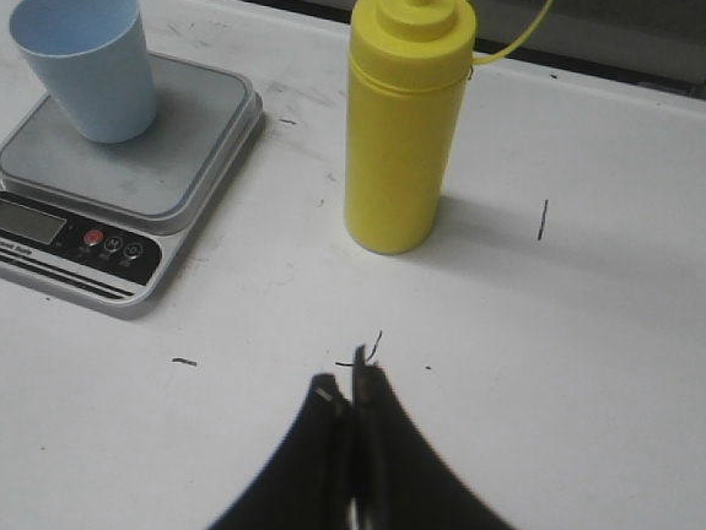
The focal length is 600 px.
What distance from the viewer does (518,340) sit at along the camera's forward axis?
38.4 cm

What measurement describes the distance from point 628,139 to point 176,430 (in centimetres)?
39.4

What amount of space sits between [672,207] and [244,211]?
0.31m

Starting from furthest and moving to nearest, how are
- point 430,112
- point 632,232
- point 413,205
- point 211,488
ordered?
point 632,232 > point 413,205 > point 211,488 > point 430,112

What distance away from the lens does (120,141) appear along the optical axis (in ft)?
1.33

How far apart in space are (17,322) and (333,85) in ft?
0.97

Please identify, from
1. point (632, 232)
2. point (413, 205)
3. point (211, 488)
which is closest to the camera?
point (211, 488)

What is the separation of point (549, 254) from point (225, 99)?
255 millimetres

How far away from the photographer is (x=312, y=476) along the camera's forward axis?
0.256 ft

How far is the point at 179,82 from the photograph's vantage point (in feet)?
1.46

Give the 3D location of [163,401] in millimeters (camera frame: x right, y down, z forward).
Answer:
(-111, 80, 354)

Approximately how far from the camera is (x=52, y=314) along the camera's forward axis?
382 millimetres

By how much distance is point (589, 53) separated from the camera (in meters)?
0.51

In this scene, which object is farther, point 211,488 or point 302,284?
point 302,284

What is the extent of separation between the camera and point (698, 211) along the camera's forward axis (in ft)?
1.46

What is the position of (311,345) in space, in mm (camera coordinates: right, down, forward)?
(-26, 50, 377)

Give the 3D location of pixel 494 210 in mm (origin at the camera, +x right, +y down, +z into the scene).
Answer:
(102, -40, 440)

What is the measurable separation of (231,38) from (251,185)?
0.566 feet

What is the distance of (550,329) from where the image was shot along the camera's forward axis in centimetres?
38.8

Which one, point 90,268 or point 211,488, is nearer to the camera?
point 211,488

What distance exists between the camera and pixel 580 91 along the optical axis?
509 mm

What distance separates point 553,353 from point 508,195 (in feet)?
0.41
